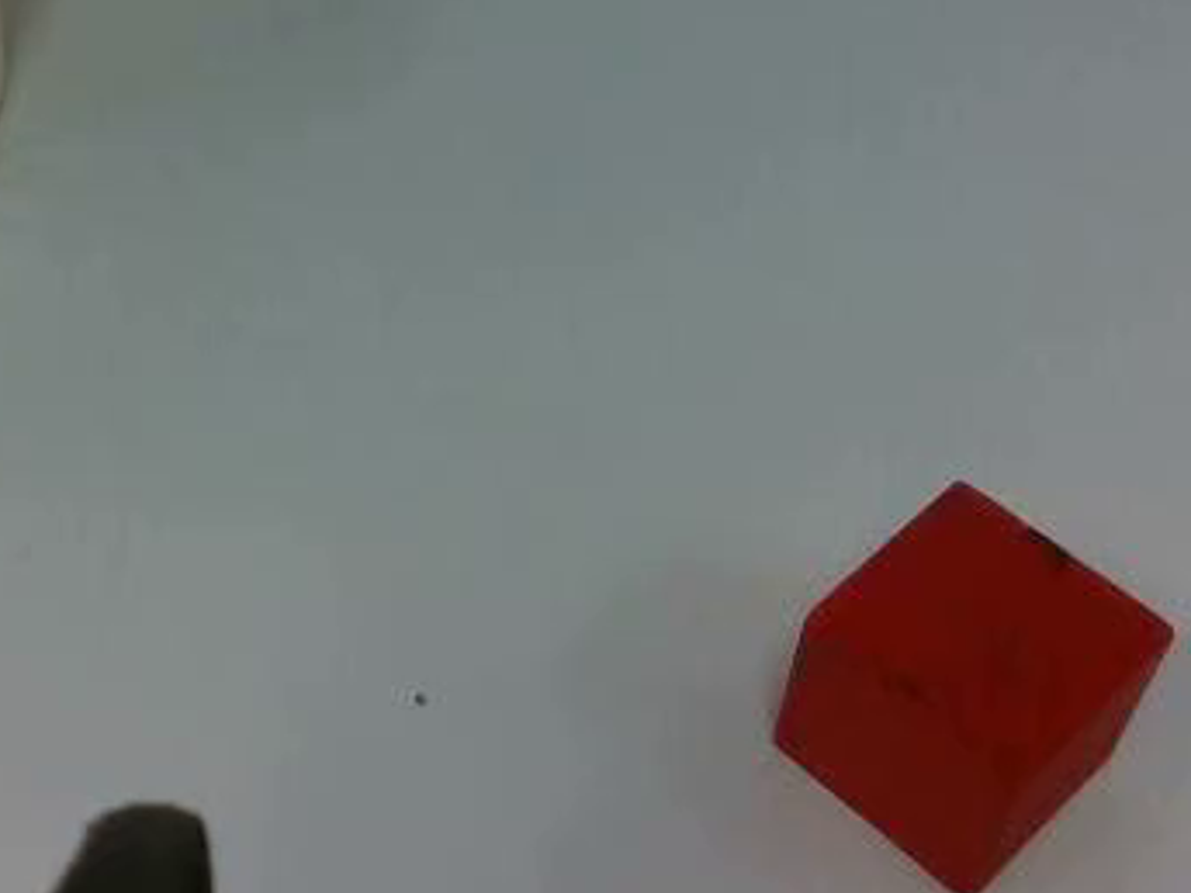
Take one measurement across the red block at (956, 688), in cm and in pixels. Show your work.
Real size ≈ 6.7 cm
Endpoints: (852, 812), (1069, 555)
Apparent size = √((1069 − 852)² + (812 − 555)²) = 336 px
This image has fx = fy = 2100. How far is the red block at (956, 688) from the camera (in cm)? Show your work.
Depth = focal length × real size / apparent size = 2100 × 6.7 / 336 = 41.9 cm
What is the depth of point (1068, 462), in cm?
48.5
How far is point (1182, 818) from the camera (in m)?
0.425
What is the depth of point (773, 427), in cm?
49.5
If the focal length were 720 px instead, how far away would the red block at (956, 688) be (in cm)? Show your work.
Depth = focal length × real size / apparent size = 720 × 6.7 / 336 = 14.4 cm
